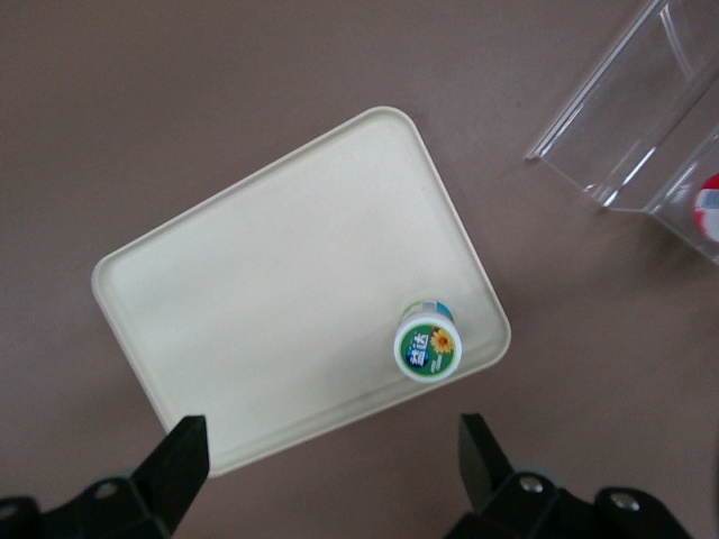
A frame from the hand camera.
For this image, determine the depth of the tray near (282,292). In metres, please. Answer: 0.427 metres
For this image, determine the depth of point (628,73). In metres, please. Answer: 0.358 metres
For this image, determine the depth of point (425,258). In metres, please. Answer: 0.401 metres
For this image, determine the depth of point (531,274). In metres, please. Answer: 0.390 metres
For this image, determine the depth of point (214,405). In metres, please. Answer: 0.453 metres
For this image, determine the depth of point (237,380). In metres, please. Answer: 0.445 metres
